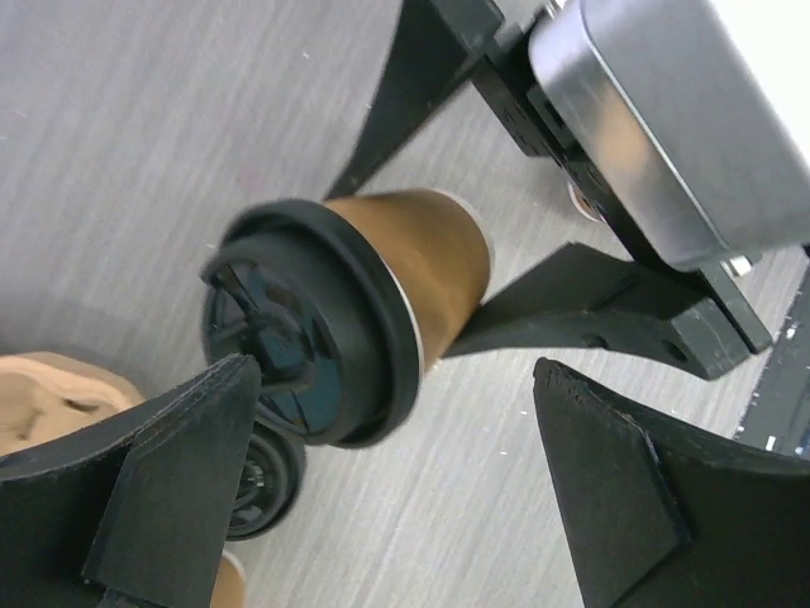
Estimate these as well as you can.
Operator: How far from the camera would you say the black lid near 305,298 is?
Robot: 5.3 in
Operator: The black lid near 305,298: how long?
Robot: 3.3 in
